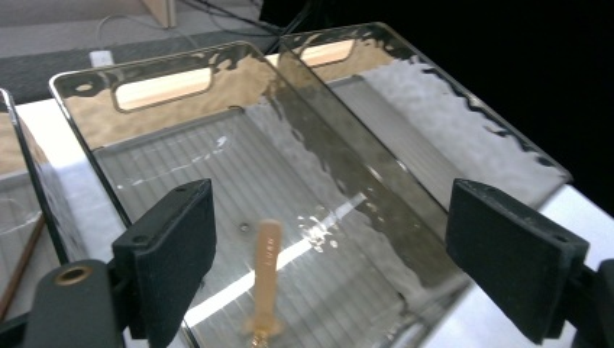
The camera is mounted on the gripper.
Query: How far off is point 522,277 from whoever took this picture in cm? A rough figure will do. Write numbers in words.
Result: seven centimetres
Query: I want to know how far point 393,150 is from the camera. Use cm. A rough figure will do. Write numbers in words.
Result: thirty-six centimetres
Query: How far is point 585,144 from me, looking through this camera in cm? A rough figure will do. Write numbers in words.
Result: sixty-one centimetres
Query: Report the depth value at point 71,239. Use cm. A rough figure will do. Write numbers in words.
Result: eighteen centimetres
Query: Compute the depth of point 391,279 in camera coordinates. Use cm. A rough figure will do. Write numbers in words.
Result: twenty-six centimetres
